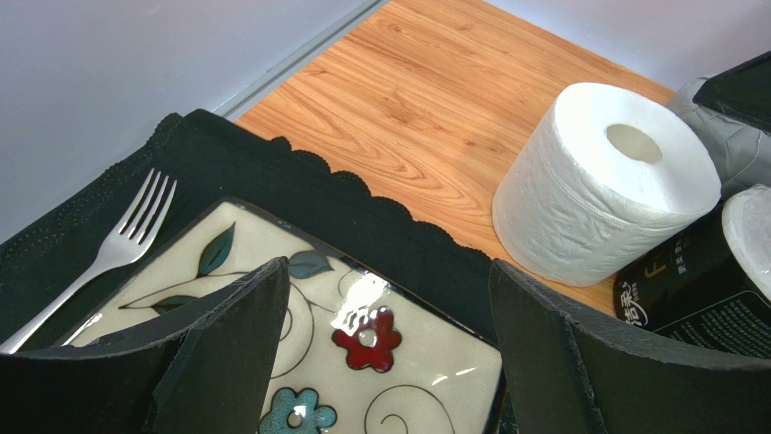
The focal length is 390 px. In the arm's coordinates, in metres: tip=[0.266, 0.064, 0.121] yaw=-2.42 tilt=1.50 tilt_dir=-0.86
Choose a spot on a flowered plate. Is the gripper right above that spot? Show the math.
Flowered plate: at (417, 362)
Where the gripper would land: (358, 348)
Gap right in the image ≈ 0.034 m
Gap up in the image ≈ -0.006 m
Image right, in the arm's axes = (cos(yaw), sin(yaw)) = (cos(-2.42), sin(-2.42)) = (-0.751, -0.661)
Image up, in the arm's axes = (-sin(yaw), cos(yaw)) = (0.661, -0.751)
Move = gap right * image right + gap up * image up = 0.034 * (-0.751, -0.661) + (-0.006) * (0.661, -0.751) = (-0.030, -0.018) m
Target = tip + move = (0.266, 0.064) + (-0.030, -0.018) = (0.236, 0.046) m
Distance to move = sqrt((-0.030)^2 + (-0.018)^2) = 0.035 m
Lined up (within 0.02 m)? 0.035 >= 0.02, so no
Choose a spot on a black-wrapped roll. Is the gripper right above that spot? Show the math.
Black-wrapped roll: at (687, 290)
Where the gripper would land: (358, 348)
Gap right in the image ≈ 0.192 m
Gap up in the image ≈ 0.034 m
Image right, in the arm's axes = (cos(yaw), sin(yaw)) = (cos(-2.42), sin(-2.42)) = (-0.751, -0.661)
Image up, in the arm's axes = (-sin(yaw), cos(yaw)) = (0.661, -0.751)
Move = gap right * image right + gap up * image up = 0.192 * (-0.751, -0.661) + 0.034 * (0.661, -0.751) = (-0.122, -0.152) m
Target = tip + move = (0.266, 0.064) + (-0.122, -0.152) = (0.144, -0.088) m
Distance to move = sqrt((-0.122)^2 + (-0.152)^2) = 0.195 m
Lined up (within 0.02 m)? 0.195 >= 0.02, so no
